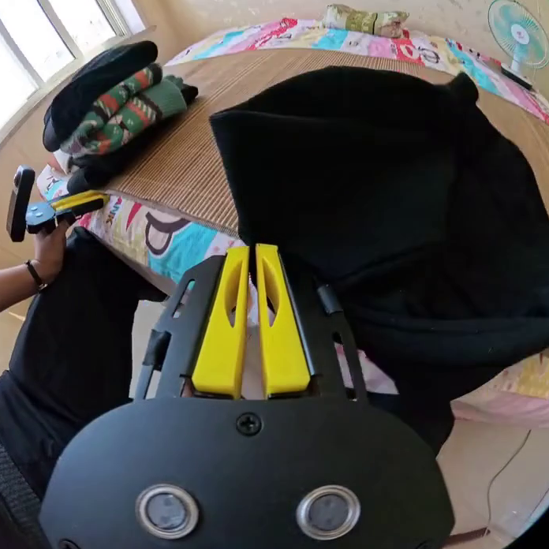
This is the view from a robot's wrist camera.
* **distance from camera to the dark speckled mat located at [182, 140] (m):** not visible
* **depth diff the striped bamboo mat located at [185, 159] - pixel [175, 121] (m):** -0.08
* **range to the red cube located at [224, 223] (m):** not in frame
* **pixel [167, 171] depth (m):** 0.41
